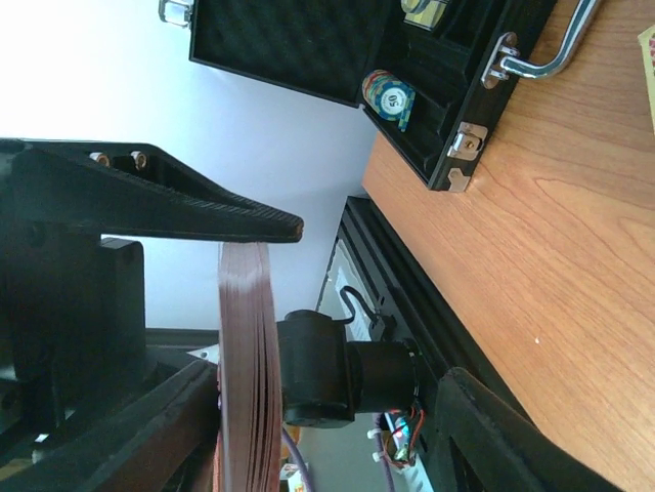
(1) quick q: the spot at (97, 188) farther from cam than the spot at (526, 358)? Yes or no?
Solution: No
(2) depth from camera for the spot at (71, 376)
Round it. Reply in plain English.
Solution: The spot at (71, 376) sits about 5 inches away.
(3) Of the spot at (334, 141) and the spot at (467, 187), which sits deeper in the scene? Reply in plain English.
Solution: I'd go with the spot at (334, 141).
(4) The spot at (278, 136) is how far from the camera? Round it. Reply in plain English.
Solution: 21 inches from the camera.
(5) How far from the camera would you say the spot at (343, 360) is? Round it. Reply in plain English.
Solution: Roughly 13 inches.
